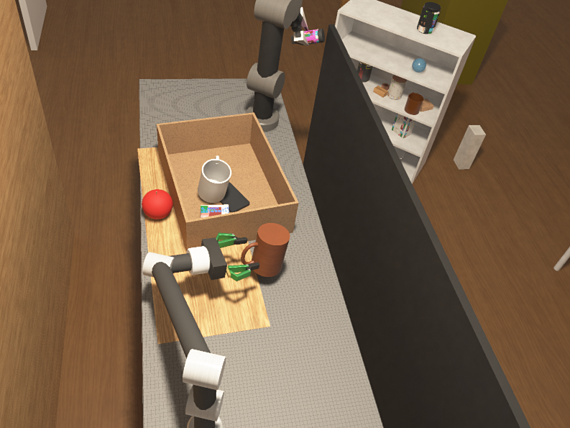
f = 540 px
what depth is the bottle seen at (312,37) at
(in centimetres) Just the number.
193
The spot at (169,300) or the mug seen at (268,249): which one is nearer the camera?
spot at (169,300)
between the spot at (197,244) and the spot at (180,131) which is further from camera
spot at (180,131)
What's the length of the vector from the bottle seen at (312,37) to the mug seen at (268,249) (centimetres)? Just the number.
96
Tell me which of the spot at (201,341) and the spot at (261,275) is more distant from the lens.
spot at (261,275)
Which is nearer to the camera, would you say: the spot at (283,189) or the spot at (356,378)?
spot at (356,378)
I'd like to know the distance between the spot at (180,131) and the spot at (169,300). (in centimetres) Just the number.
70
